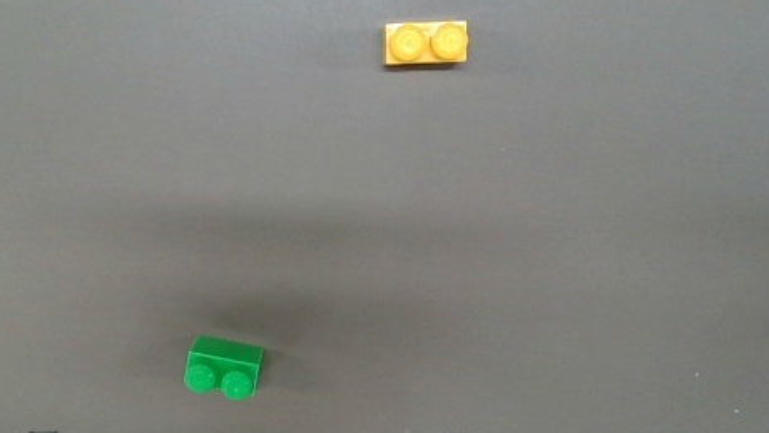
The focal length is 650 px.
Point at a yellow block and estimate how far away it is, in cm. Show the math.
Position in the image: (412, 42)
Edges: (384, 44), (468, 42)
Size in the image = sqrt((468 - 384)^2 + (44 - 42)^2) = 84 px
Actual size ≈ 6.3 cm
Distance = focal length * actual size / size in the image = 650 * 6.3 / 84 = 48.8 cm
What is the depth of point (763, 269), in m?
0.559
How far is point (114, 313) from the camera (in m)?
0.595
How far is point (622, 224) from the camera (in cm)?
55.7
